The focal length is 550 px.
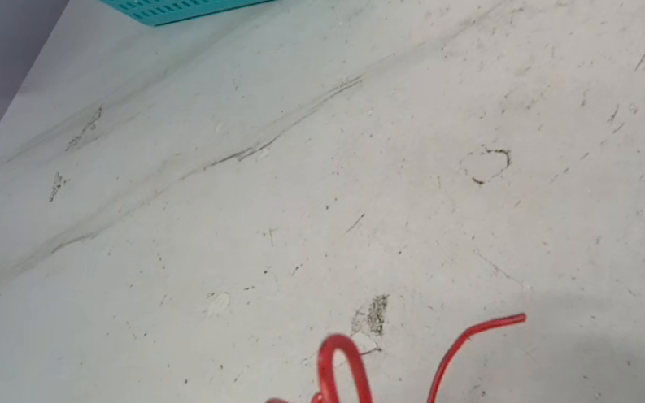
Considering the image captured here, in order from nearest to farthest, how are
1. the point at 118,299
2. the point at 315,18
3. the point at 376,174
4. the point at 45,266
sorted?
the point at 376,174, the point at 118,299, the point at 315,18, the point at 45,266

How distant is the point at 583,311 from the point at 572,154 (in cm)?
6.8

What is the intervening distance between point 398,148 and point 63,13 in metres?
0.52

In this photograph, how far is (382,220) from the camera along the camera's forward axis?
0.907 feet

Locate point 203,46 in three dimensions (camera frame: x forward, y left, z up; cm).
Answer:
(45.4, 9.1, 11.4)

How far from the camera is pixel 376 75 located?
1.077 ft

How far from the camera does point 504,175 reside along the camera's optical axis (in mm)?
249

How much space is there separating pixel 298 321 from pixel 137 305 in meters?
0.13

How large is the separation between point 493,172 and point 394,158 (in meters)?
0.06

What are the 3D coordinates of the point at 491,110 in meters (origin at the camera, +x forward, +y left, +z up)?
(0.271, -0.086, 0.043)

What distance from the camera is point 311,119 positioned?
0.34 meters

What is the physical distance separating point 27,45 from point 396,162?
0.56 meters

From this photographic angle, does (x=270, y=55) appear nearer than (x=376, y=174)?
No

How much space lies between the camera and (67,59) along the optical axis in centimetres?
58.8

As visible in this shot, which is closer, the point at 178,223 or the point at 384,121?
the point at 384,121

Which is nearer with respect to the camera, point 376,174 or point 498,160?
point 498,160

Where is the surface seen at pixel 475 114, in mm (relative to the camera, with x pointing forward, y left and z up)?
(275, -79, 41)

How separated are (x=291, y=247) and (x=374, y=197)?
0.175 ft

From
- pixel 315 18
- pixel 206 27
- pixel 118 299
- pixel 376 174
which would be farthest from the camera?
pixel 206 27

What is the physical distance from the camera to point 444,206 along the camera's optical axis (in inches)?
10.25

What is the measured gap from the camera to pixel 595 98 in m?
0.24

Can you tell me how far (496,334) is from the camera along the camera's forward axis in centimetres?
21.8

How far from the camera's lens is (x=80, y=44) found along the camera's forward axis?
23.32 inches
